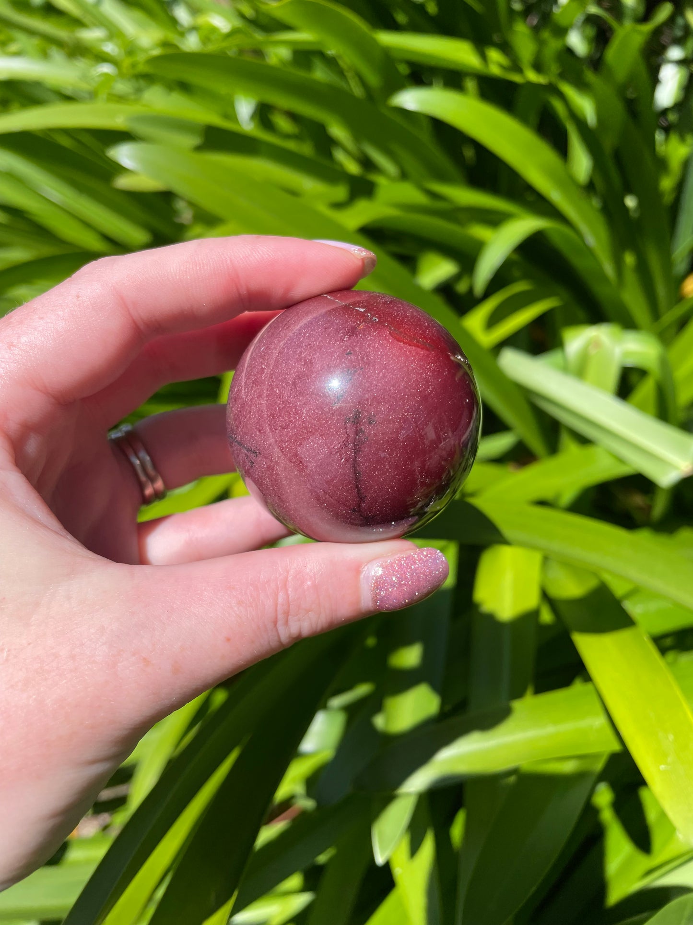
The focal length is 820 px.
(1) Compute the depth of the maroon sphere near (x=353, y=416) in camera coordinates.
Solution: about 6.4 in
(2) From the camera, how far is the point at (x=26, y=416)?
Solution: about 7.2 in
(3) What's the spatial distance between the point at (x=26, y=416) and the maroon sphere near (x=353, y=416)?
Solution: about 3.0 in
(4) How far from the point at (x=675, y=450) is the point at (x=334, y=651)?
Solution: about 4.1 in
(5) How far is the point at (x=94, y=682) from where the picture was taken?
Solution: about 6.0 in
